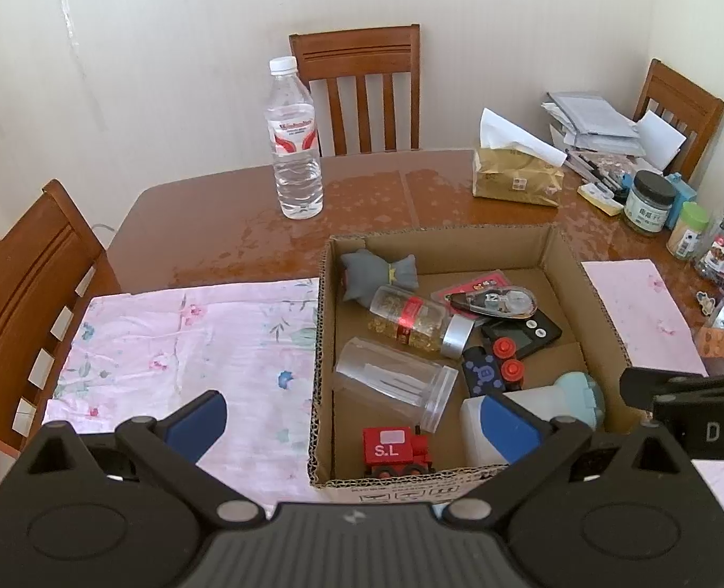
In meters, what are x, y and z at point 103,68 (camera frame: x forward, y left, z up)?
(0.957, 0.866, 0.772)

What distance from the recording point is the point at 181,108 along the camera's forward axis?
1130 mm

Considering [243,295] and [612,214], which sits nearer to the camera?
[243,295]

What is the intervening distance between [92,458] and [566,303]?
0.409 meters

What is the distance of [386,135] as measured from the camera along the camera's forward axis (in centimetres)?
120.3

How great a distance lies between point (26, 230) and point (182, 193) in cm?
28.3

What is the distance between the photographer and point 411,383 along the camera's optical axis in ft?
0.923

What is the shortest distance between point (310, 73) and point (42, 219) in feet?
2.853

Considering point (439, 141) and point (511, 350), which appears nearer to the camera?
point (511, 350)

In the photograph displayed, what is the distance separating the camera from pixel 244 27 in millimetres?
964

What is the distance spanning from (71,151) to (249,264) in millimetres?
1300

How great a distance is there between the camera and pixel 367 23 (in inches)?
39.10

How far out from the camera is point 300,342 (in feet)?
1.288

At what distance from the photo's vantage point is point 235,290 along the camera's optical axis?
17.36 inches

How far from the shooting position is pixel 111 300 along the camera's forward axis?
1.470 ft

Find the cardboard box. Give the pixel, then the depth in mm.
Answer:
(324, 317), 327 mm

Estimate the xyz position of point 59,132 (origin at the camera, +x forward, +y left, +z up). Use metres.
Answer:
(1.081, 1.147, 0.627)

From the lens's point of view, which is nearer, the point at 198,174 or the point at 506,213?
the point at 506,213
